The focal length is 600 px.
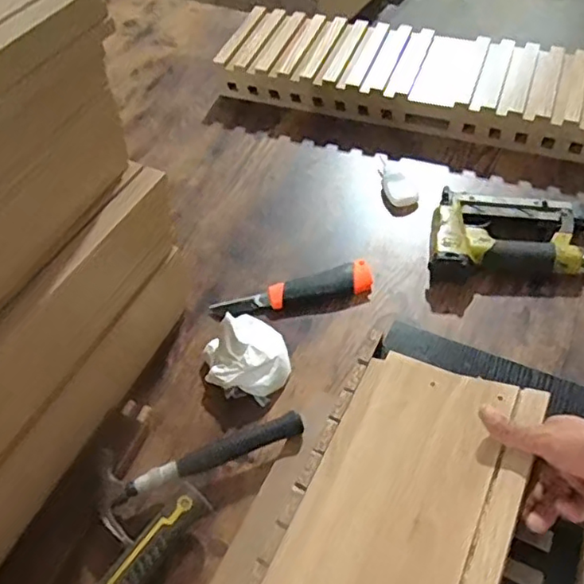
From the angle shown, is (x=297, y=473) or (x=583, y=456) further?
(x=297, y=473)

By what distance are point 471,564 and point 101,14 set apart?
0.497m

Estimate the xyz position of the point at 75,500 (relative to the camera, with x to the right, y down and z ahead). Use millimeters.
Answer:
(-209, 201, 581)

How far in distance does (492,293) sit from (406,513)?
1.067 feet

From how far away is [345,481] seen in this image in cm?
53.5

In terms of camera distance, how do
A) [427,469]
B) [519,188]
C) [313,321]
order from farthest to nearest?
[519,188]
[313,321]
[427,469]

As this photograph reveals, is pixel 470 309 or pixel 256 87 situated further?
pixel 256 87

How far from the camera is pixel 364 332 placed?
698 millimetres

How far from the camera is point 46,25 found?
412mm

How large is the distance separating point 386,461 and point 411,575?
99 mm

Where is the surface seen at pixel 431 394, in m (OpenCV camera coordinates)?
(0.135, 0.099, 0.580)

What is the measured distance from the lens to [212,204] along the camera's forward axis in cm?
85.0

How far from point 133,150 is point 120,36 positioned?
0.333 metres

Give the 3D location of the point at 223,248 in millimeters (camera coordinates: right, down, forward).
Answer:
(-92, -58, 802)

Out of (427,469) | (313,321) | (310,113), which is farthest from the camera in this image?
(310,113)

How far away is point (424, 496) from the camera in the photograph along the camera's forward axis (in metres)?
0.508

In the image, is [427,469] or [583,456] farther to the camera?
[427,469]

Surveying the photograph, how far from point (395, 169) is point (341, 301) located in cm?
24.1

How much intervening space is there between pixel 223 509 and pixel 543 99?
688 millimetres

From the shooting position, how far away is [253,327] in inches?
26.87

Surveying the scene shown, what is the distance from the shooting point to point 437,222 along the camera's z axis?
749 millimetres

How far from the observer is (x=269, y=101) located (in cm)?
97.8

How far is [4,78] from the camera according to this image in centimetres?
42.1
